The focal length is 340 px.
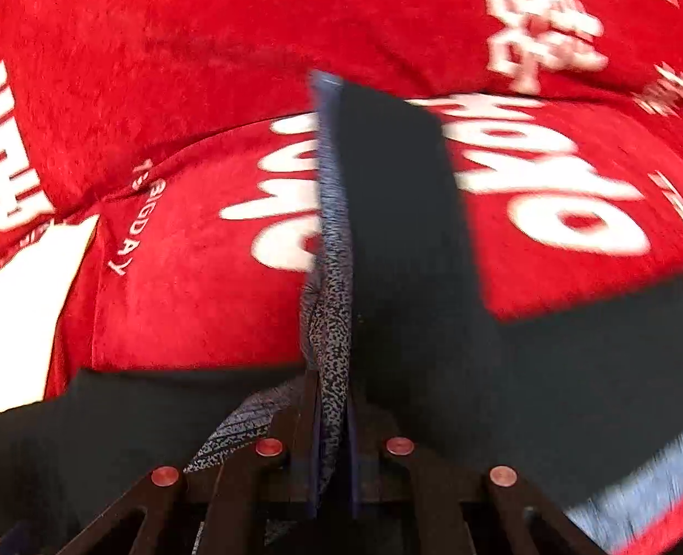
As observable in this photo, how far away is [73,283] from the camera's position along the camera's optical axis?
0.32 metres

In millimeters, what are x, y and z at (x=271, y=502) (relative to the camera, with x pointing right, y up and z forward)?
(-15, -49, 62)

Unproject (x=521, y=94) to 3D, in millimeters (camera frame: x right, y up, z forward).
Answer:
(245, 251, 366)

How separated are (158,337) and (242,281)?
8.6 cm

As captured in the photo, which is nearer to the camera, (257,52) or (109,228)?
(257,52)

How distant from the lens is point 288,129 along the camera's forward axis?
0.37 metres

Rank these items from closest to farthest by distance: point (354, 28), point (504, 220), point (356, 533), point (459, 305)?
point (356, 533) < point (459, 305) < point (504, 220) < point (354, 28)

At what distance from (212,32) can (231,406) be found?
1.205ft

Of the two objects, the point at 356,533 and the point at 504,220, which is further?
the point at 504,220

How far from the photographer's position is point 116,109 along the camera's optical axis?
1.057 feet

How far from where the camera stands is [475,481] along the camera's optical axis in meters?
0.07

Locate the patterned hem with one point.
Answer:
[334,273]

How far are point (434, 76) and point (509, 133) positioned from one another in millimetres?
122

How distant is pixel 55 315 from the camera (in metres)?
0.29

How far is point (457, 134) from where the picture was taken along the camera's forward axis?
0.32m

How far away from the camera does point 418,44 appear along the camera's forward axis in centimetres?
31.9

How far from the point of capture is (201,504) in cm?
5.9

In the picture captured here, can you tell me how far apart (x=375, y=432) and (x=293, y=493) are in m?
0.03
